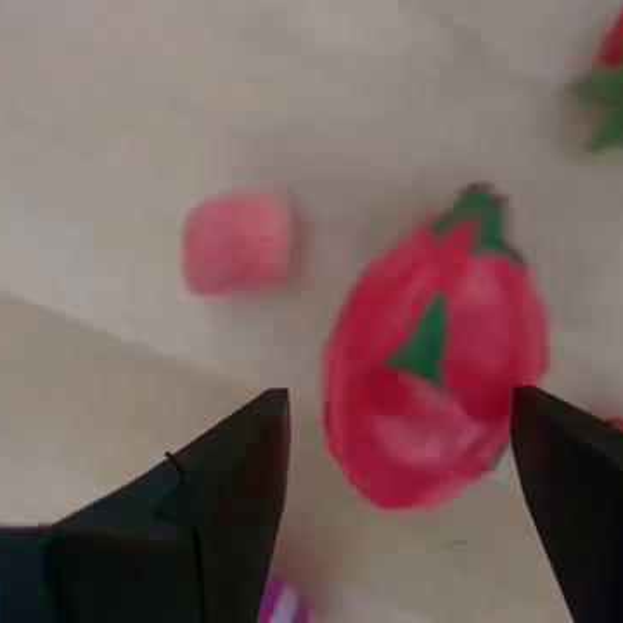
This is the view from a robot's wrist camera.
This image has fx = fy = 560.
Relative to the red fruit at pixel (436, 345), how far left/right, up/down and forward/back is the pink ball at pixel (236, 243), using the camera's directions?
[A] right: 0.045 m; down: 0.023 m; forward: 0.022 m
[B] left: 0.045 m; down: 0.023 m; forward: 0.022 m
[C] right: 0.045 m; up: 0.023 m; forward: 0.022 m
[D] left: 0.045 m; up: 0.023 m; forward: 0.022 m

[D] left: 0.045 m; up: 0.023 m; forward: 0.022 m

In terms of width, is the pink ball at pixel (236, 243) smaller than 0.06 m?
[A] Yes
[B] No

[A] Yes

